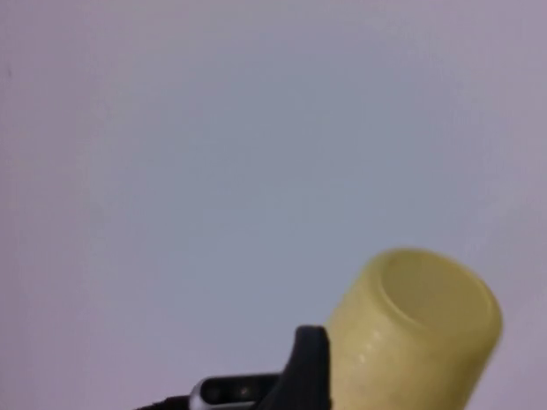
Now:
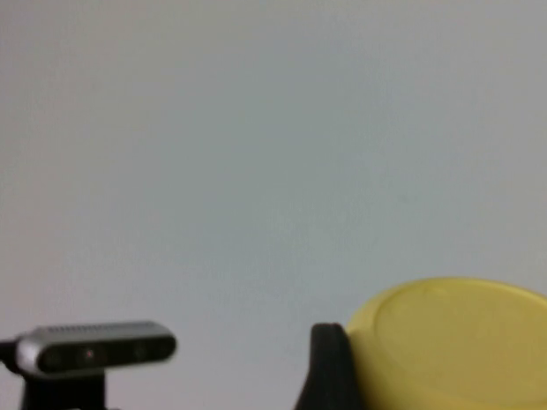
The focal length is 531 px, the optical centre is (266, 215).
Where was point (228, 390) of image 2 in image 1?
out of view
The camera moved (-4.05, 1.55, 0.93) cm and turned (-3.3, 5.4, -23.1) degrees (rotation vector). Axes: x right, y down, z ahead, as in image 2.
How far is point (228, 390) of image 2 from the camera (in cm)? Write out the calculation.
In image 1: out of view, so can't triangulate
Estimated depth: about 55.3 cm
